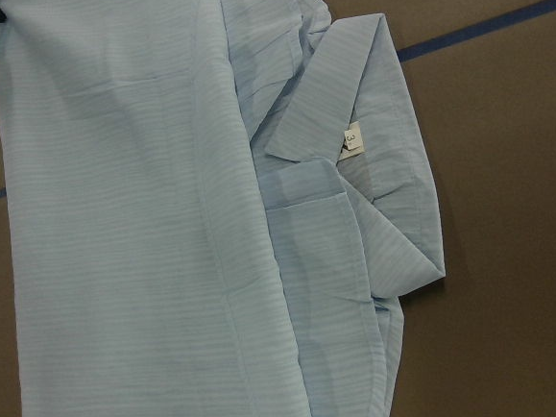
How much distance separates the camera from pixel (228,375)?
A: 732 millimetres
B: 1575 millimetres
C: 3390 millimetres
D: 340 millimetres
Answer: D
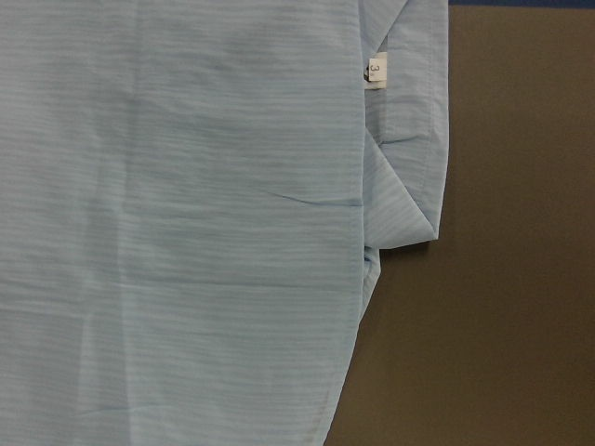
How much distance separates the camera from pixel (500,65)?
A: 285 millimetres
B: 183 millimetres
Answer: A
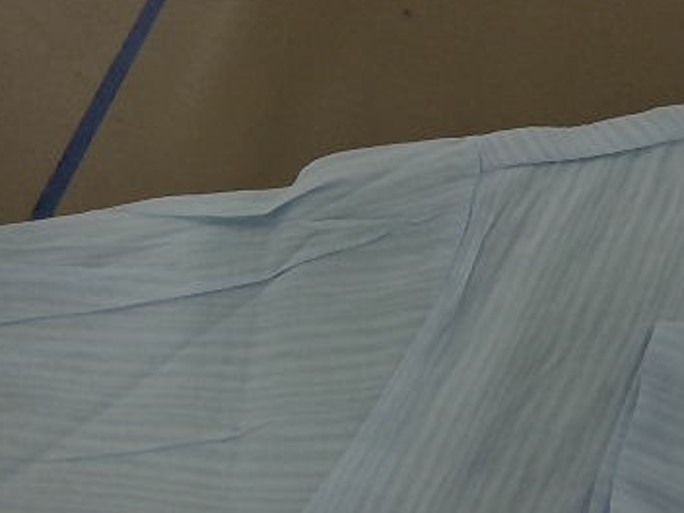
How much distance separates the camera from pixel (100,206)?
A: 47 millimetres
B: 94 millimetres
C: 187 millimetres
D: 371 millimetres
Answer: D
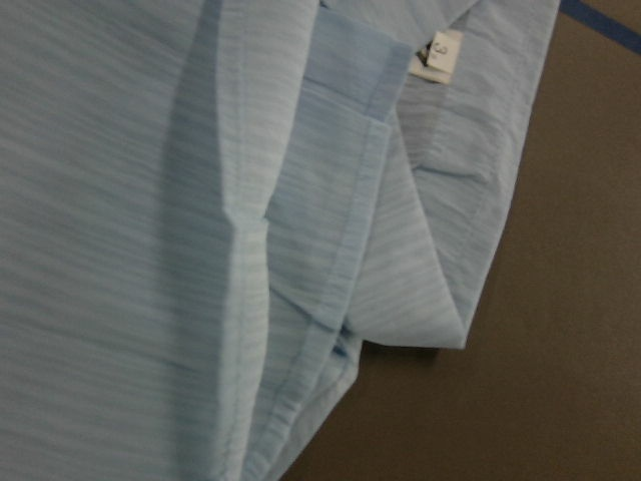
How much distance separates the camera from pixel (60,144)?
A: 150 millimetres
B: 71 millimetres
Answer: A
